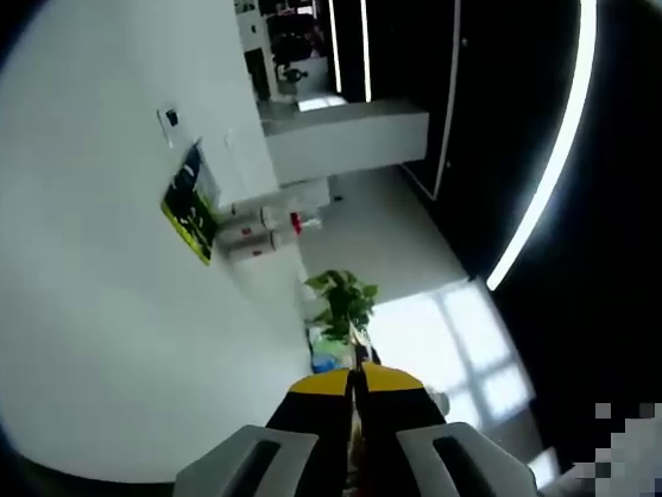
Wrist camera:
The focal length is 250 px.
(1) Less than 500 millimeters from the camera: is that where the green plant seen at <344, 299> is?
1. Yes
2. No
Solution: 2. No
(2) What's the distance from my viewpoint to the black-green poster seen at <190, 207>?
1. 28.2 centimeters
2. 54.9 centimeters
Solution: 1. 28.2 centimeters
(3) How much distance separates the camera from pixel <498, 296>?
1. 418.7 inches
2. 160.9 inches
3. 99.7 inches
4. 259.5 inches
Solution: 3. 99.7 inches
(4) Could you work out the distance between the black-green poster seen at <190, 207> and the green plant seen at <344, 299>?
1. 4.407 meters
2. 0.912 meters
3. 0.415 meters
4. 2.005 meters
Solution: 2. 0.912 meters
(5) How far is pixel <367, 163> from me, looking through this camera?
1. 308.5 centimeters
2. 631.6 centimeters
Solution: 1. 308.5 centimeters
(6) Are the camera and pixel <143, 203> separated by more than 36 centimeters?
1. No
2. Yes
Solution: 1. No
